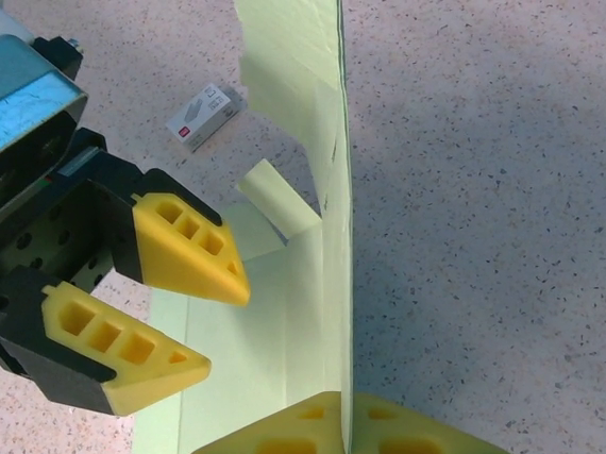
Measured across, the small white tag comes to 34mm.
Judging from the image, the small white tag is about 54mm long.
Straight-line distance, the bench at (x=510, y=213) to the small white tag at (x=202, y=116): 254mm.
